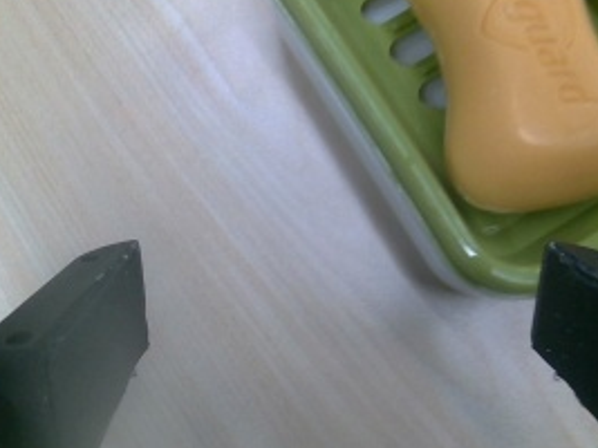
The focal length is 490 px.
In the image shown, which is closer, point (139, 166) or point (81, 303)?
point (81, 303)

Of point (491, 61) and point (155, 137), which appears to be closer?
point (491, 61)

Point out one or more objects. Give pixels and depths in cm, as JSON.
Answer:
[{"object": "orange soap bar", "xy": [529, 90], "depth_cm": 12.1}]

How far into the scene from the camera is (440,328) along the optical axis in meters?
0.153

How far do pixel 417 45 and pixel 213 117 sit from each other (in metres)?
0.072

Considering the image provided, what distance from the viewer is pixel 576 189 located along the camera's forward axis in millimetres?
124

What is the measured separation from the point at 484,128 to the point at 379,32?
5.6 cm

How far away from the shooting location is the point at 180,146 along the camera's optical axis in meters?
0.169

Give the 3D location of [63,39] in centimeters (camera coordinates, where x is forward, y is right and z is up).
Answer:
(17.9, -8.6, 6.8)

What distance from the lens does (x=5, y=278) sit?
166mm

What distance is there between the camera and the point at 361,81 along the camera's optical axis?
0.132 meters

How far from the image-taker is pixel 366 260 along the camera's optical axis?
0.158 metres

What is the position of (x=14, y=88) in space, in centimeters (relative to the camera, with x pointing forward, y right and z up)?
(17.7, -10.3, 4.9)

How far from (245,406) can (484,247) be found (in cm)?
8.8

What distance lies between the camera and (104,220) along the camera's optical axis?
0.167 m

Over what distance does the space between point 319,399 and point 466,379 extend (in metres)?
0.046

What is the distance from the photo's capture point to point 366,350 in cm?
15.3

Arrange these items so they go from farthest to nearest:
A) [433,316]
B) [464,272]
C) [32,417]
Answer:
[433,316] → [464,272] → [32,417]
